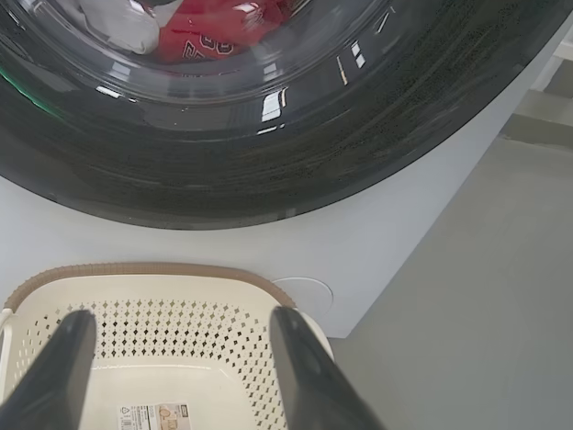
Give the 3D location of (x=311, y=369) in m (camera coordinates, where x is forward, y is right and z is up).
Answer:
(0.078, 0.005, -0.027)

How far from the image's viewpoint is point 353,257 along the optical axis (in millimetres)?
516

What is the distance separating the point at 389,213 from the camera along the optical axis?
48.2cm

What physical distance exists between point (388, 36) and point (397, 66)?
0.021 m

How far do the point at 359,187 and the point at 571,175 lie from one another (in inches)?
48.28

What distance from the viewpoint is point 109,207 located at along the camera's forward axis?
14.09 inches

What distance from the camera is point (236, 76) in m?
0.385

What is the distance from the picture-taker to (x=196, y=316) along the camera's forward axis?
0.503m

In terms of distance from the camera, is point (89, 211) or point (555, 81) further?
point (555, 81)

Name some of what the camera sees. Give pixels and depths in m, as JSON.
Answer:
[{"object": "red clothes", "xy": [219, 20], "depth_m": 0.400}, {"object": "washing machine door", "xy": [182, 186], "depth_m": 0.358}]

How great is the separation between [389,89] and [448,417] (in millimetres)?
466

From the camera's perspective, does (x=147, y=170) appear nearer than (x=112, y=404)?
Yes

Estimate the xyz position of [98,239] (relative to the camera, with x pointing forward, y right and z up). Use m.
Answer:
(0.426, -0.186, -0.023)

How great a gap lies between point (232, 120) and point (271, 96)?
38 millimetres

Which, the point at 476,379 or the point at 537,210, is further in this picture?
the point at 537,210

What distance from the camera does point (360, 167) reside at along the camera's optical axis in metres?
0.368

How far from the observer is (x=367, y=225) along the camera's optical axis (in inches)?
19.18

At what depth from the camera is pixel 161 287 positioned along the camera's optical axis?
0.464m
